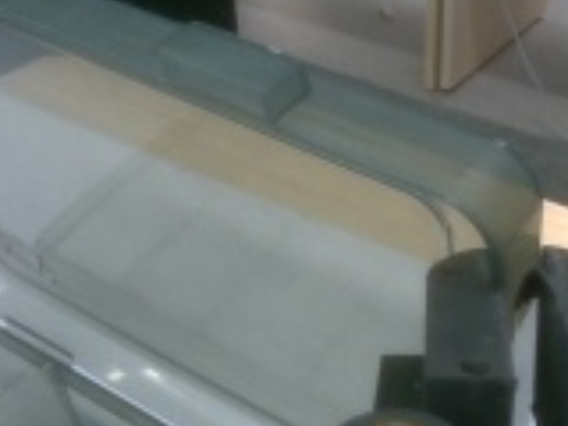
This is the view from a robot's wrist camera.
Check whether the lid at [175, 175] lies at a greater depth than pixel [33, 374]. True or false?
False.

